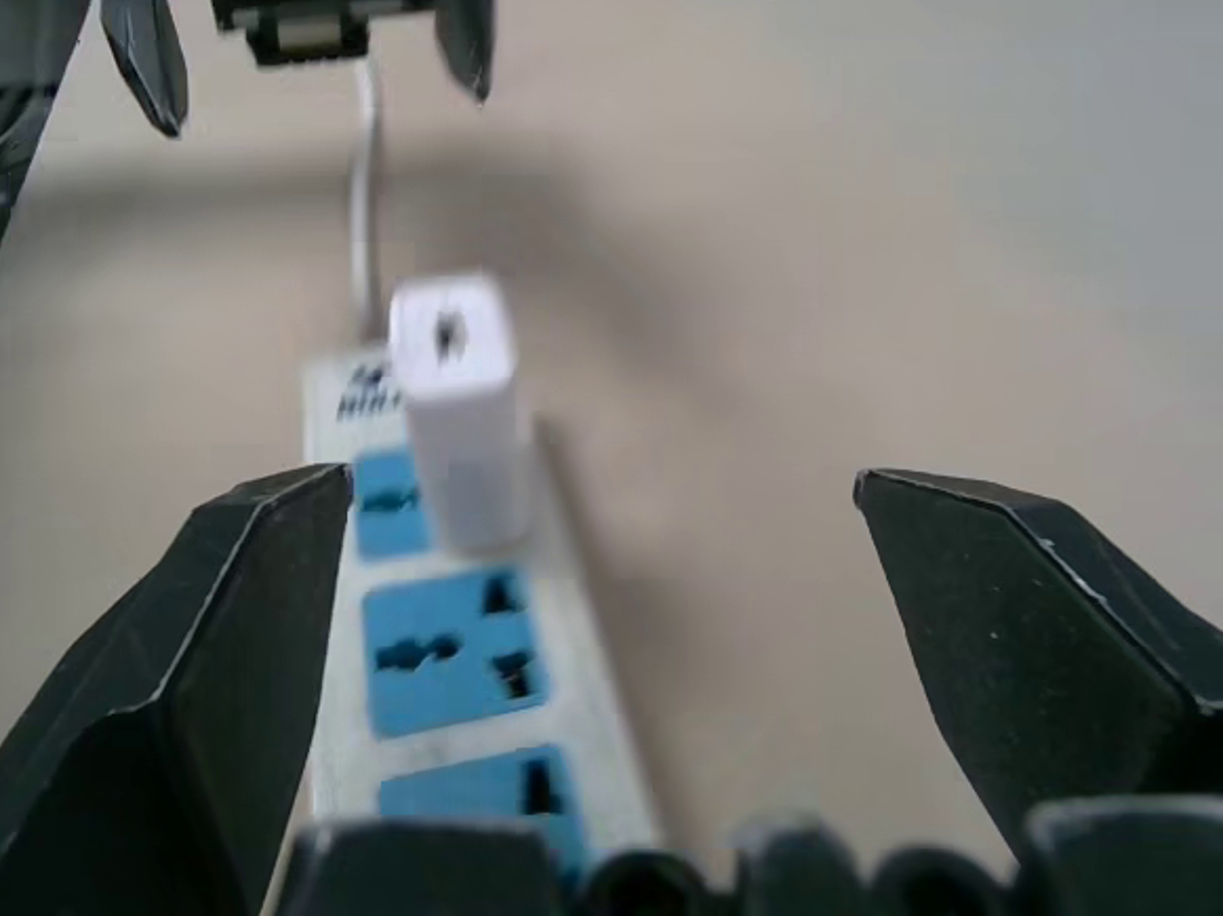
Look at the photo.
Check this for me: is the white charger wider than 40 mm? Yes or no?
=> no
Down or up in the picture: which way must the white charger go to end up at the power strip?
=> down
